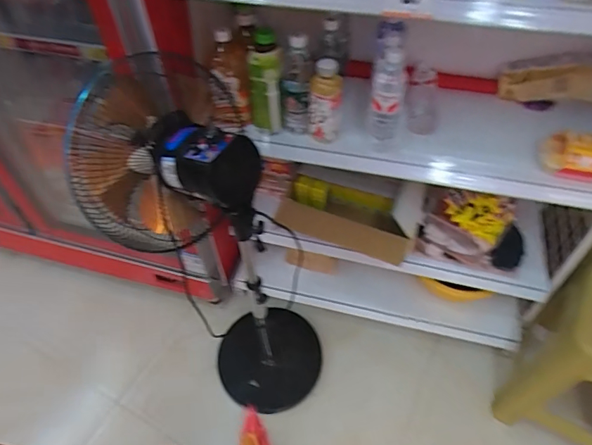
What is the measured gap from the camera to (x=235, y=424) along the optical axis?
124.8cm

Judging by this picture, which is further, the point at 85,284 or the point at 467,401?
the point at 85,284

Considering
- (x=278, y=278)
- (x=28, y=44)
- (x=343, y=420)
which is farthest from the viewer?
(x=278, y=278)

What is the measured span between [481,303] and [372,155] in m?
0.59

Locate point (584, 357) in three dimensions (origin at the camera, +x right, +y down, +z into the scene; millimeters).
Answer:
(596, 278, 903)

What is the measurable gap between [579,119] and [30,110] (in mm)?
1488

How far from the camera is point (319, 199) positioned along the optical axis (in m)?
1.17

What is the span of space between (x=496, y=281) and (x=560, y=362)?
0.769 feet

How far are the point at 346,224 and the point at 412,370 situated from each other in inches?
20.20

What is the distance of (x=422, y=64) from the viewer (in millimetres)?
1024

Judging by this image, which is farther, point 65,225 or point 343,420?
point 65,225

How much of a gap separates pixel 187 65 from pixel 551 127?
792 millimetres

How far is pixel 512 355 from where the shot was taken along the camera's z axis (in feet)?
4.04

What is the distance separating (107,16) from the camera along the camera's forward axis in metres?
0.80

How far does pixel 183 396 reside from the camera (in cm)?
135.4

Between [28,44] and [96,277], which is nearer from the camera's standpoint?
[28,44]

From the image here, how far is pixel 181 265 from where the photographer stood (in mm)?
1263

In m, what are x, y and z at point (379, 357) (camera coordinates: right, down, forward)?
(0.244, 0.394, 1.280)

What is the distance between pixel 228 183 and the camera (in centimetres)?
69.1

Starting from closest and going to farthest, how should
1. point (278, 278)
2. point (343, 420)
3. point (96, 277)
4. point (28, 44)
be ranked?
point (28, 44), point (343, 420), point (278, 278), point (96, 277)

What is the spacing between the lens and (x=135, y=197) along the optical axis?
2.294 ft

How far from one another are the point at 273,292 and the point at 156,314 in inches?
16.90

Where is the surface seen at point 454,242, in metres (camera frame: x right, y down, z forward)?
(0.393, 0.050, 1.086)
